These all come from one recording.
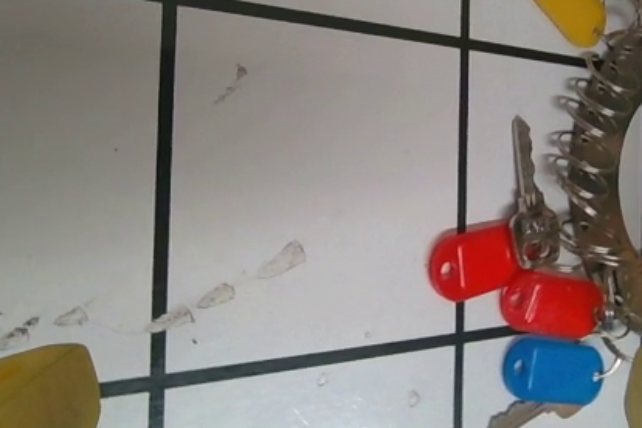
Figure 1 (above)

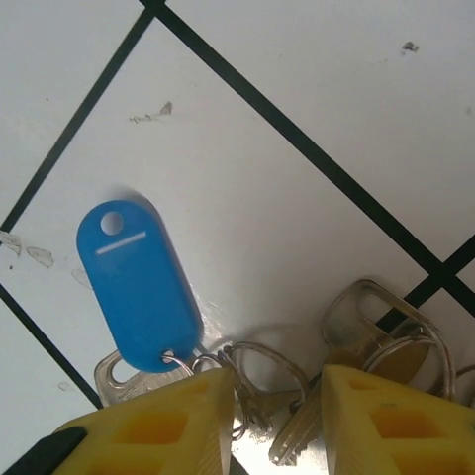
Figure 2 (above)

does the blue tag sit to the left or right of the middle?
left
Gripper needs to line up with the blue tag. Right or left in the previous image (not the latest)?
right
